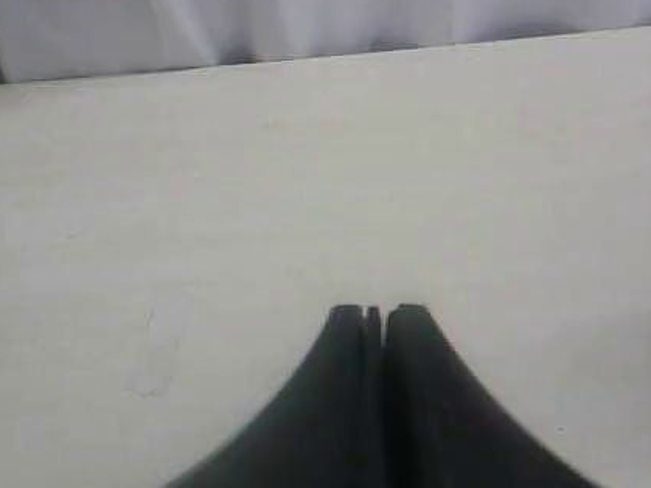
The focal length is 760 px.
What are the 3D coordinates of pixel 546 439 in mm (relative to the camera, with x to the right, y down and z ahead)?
(95, 83, 328)

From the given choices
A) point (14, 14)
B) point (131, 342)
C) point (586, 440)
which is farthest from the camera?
point (14, 14)

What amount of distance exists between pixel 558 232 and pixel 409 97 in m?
0.204

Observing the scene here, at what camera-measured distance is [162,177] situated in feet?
1.741

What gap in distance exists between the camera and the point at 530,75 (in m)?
0.610

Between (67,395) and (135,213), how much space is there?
0.148m

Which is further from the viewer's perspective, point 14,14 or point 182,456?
point 14,14

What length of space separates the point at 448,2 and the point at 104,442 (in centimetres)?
46.5

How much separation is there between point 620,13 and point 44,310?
1.756 ft

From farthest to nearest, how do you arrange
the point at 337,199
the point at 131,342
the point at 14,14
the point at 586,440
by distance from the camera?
the point at 14,14, the point at 337,199, the point at 131,342, the point at 586,440

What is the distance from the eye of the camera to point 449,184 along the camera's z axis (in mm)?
492

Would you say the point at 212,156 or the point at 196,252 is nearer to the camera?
the point at 196,252

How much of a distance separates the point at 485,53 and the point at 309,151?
0.211 metres

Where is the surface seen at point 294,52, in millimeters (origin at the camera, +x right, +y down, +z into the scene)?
(-28, -170, 672)

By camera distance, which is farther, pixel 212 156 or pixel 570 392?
pixel 212 156

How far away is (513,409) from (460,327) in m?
0.056

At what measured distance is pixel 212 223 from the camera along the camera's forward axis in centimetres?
48.1

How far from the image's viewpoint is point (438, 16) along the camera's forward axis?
0.658 metres

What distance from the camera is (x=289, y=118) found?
583 millimetres

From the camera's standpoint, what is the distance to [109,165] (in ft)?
1.805

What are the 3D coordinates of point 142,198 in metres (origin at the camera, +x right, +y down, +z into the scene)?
(-0.119, -0.030, 0.511)

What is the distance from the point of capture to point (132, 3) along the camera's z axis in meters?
0.633

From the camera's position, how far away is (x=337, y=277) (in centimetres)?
42.8
